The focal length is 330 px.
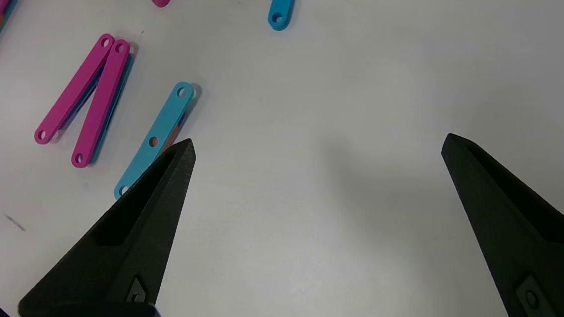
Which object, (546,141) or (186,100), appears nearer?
(546,141)

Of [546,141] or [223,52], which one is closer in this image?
[546,141]

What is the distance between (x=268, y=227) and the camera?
0.824ft

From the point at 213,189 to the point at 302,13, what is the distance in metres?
0.168

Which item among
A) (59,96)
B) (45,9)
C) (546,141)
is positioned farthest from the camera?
(45,9)

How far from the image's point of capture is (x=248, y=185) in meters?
0.263

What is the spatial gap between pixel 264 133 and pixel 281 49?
0.246 feet

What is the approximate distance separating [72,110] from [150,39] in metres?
0.105

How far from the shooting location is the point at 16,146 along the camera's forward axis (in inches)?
13.92

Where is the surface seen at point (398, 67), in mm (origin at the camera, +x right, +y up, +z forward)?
(89, 70, 244)

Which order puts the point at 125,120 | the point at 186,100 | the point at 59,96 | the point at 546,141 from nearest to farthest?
the point at 546,141 < the point at 186,100 < the point at 125,120 < the point at 59,96

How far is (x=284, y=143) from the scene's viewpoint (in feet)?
0.853

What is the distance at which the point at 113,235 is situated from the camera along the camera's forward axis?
0.083 meters

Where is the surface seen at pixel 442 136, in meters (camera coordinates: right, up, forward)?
(0.114, 0.016, 0.226)

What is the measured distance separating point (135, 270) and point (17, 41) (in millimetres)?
439

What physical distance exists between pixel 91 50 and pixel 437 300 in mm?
373

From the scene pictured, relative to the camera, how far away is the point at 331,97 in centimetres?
25.6

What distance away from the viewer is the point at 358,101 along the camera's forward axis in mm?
249

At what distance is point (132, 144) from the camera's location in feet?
1.005

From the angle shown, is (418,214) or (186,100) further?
(186,100)

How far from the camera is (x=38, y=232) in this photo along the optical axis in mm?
323

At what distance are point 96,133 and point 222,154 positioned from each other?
0.129m

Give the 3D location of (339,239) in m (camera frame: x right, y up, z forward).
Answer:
(0.042, -0.058, 0.233)
